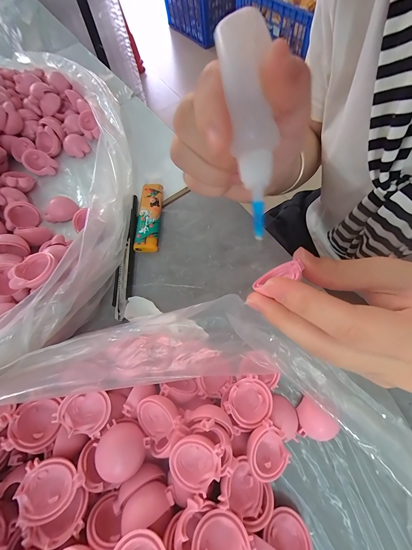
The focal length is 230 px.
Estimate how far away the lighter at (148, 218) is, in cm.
24.0
